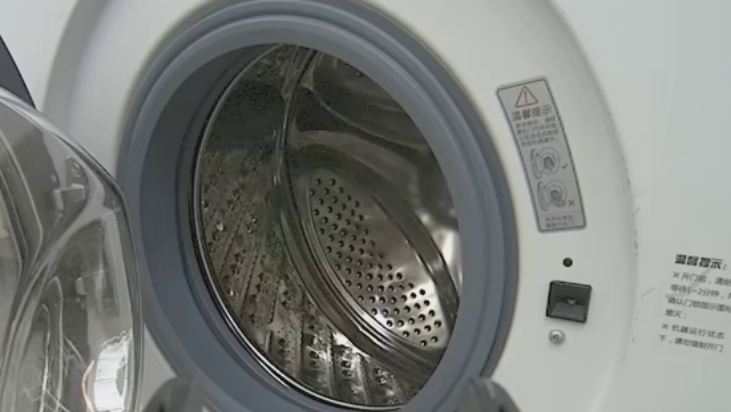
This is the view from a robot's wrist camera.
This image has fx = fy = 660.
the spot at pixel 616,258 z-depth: 348 mm.
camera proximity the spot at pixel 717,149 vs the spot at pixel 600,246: The spot at pixel 717,149.
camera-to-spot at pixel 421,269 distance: 770 mm.
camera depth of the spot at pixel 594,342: 363 mm.
